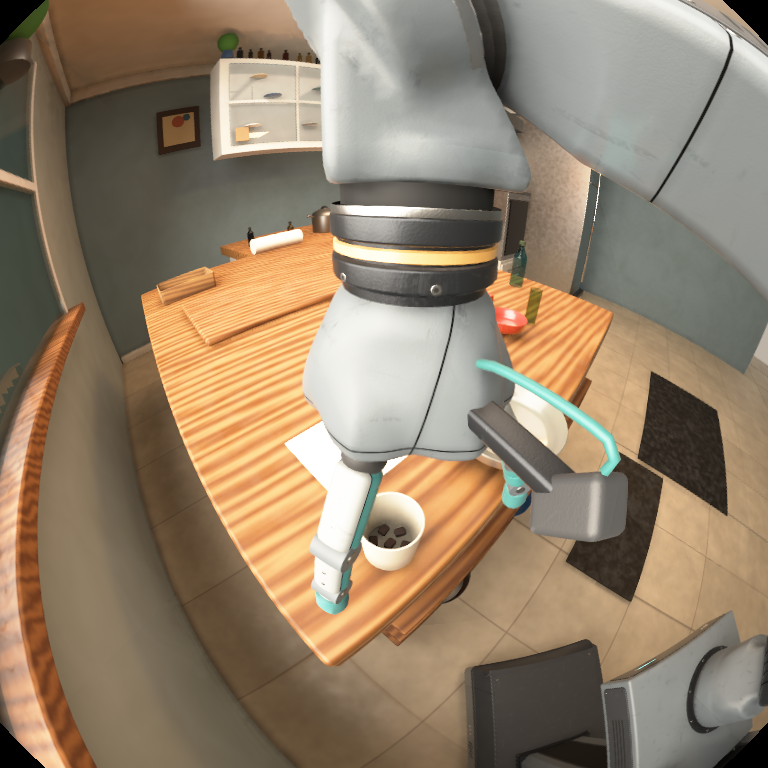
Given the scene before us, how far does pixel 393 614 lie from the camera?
327 millimetres

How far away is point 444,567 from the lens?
38.5 centimetres

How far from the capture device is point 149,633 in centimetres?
54.2

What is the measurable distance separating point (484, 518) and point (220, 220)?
3550mm

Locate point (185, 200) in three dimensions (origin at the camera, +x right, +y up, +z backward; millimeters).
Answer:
(-2017, 1865, -2289)

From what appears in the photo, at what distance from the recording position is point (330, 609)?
136 mm

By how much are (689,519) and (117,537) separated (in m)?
2.992

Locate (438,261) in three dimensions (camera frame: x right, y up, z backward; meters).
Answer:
(0.015, 0.033, -0.079)

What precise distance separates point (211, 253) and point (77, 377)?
2.226 m

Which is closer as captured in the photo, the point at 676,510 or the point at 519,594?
the point at 519,594

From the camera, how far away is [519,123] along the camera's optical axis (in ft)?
9.018

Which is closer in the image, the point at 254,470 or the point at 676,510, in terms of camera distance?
the point at 254,470

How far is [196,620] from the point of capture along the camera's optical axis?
885mm

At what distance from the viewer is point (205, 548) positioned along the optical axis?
1182 mm

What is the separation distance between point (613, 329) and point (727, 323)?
7.634 feet

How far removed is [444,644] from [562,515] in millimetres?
1303

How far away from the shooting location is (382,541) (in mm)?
405

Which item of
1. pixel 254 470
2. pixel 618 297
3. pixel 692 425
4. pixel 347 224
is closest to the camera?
pixel 347 224

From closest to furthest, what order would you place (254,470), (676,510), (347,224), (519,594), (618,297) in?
(347,224) → (254,470) → (519,594) → (676,510) → (618,297)

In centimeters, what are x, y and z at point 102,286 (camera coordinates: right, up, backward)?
(-278.6, 96.5, -204.0)

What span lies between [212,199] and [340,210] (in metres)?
3.548

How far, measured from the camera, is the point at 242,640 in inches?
33.81

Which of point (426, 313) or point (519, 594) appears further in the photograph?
point (519, 594)
